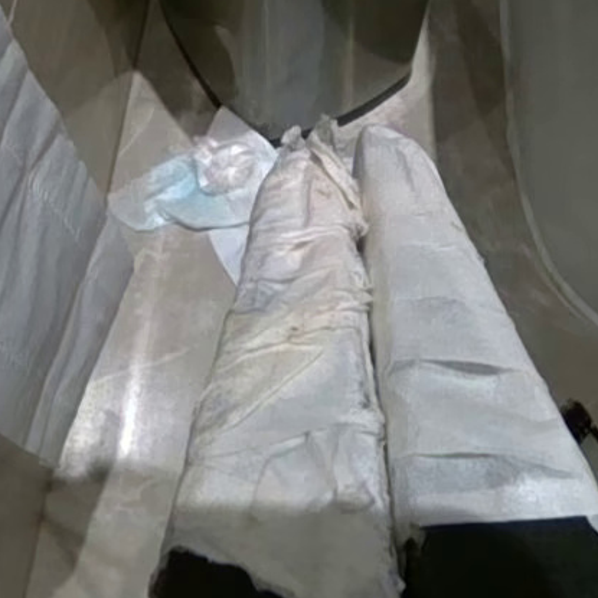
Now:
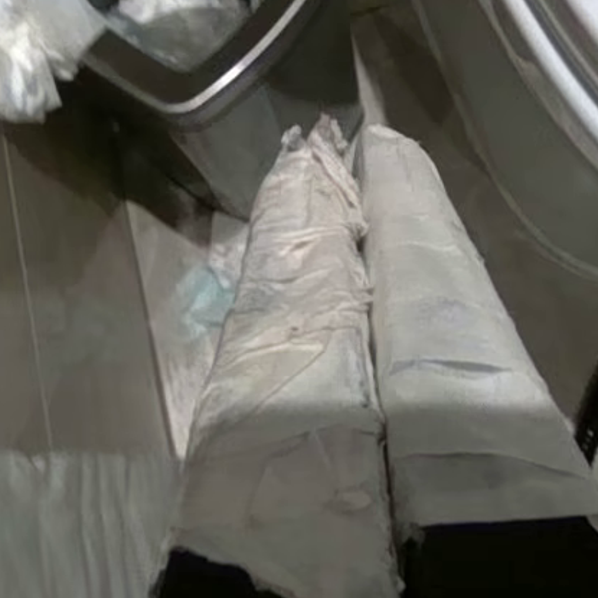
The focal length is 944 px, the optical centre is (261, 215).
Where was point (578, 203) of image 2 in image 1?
out of view
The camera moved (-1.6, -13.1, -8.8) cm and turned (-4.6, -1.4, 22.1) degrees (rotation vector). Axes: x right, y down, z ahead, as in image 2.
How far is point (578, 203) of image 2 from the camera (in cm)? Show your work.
In image 1: out of view, so can't triangulate
Estimated depth ≈ 74.5 cm
